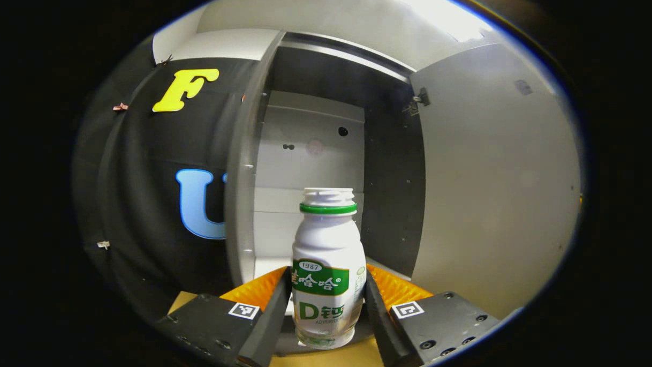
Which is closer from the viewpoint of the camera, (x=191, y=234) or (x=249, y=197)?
(x=249, y=197)

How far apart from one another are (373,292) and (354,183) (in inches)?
20.05

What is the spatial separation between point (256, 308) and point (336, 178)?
51.8cm

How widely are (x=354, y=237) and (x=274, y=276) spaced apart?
2.98 inches

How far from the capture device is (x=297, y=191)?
51.8cm

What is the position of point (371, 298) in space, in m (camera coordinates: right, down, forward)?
(0.031, 0.088, 0.089)

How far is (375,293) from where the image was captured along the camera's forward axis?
9.0 cm

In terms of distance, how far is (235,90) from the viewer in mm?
609

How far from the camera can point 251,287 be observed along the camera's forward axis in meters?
0.09

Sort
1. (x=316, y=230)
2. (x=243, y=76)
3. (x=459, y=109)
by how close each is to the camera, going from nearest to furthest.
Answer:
(x=316, y=230) < (x=459, y=109) < (x=243, y=76)

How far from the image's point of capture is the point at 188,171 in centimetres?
50.1

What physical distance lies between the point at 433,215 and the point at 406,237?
108 mm

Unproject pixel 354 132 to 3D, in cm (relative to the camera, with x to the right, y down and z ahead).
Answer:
(10.4, -21.6, 60.1)

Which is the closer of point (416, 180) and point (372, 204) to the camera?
point (416, 180)

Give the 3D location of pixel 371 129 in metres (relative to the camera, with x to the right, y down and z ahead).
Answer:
(0.162, -0.216, 0.566)

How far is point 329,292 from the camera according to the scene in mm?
93

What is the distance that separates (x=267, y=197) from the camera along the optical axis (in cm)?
48.7

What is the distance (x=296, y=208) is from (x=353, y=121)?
0.41 metres

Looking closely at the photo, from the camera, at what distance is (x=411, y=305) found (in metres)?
0.06

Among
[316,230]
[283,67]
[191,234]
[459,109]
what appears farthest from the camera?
[191,234]

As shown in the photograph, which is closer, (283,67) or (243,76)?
(283,67)

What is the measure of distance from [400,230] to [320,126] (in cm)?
44.5

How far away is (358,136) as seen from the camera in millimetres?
607
